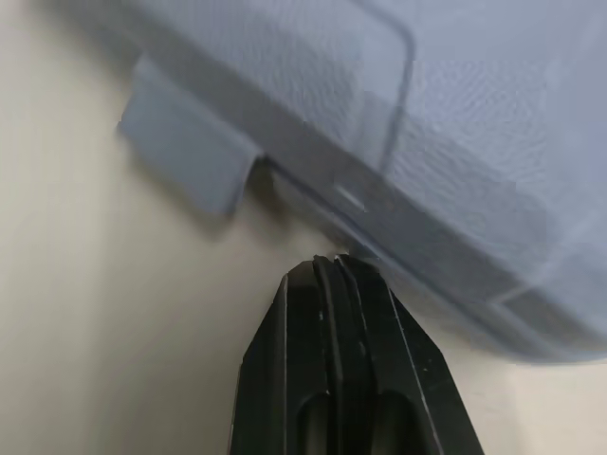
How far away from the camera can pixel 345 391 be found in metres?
0.06

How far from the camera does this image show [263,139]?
74mm

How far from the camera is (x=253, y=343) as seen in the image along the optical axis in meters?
0.06

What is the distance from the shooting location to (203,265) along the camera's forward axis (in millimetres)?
97

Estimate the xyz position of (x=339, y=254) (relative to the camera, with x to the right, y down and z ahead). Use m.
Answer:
(0.008, 0.005, 0.077)

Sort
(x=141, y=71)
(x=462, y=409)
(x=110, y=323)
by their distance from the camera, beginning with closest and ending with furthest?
(x=462, y=409), (x=141, y=71), (x=110, y=323)

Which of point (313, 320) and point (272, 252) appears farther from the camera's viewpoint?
point (272, 252)

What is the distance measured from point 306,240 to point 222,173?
0.082 ft

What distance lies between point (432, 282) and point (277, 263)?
0.127ft

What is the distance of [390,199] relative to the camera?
0.205 feet

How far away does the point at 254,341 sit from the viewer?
0.06m

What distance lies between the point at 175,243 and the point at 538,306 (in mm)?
83

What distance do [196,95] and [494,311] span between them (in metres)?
0.07

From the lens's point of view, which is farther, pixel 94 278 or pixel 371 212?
pixel 94 278

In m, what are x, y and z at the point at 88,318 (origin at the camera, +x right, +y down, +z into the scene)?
(-0.056, 0.023, 0.097)

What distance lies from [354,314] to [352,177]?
0.079 feet

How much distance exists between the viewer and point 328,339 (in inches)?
2.43

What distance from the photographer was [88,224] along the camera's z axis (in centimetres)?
10.4

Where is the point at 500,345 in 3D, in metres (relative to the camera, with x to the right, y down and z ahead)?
(0.041, 0.024, 0.076)

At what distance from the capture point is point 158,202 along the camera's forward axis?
0.333 feet

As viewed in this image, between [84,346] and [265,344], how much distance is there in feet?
0.20

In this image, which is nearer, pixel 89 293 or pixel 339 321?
pixel 339 321

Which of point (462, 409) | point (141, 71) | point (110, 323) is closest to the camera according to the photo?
point (462, 409)
